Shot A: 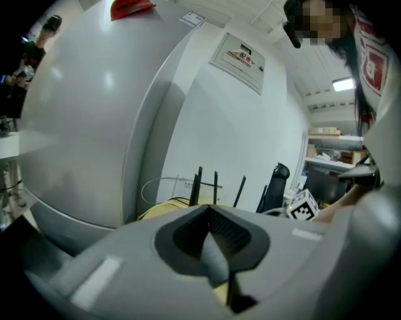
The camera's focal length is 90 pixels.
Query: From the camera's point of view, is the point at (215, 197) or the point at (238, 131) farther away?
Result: point at (238, 131)
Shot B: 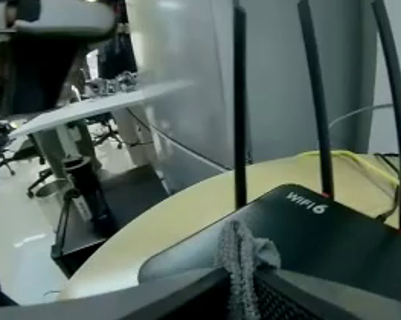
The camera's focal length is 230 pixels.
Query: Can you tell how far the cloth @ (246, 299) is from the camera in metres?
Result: 0.093
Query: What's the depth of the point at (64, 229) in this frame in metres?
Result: 0.668
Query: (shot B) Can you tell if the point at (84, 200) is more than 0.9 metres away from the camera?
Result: No
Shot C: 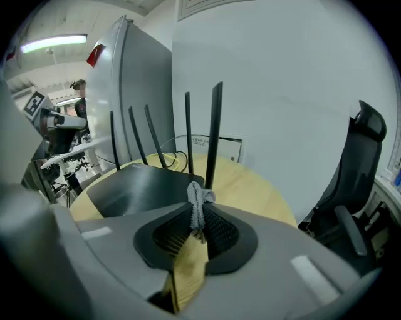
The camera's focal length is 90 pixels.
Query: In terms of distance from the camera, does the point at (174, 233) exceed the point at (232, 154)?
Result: No
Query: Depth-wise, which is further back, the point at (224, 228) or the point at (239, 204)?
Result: point at (239, 204)
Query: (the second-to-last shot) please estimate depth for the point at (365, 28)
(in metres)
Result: 0.480
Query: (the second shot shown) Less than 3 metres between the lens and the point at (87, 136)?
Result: Yes
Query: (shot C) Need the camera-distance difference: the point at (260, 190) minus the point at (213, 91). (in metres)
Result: 0.114
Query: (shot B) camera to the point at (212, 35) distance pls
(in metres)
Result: 0.331
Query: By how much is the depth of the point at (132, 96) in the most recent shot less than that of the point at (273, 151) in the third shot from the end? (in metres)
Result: 0.310
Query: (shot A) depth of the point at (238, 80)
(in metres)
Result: 0.510
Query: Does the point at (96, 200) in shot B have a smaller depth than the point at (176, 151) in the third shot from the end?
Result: No
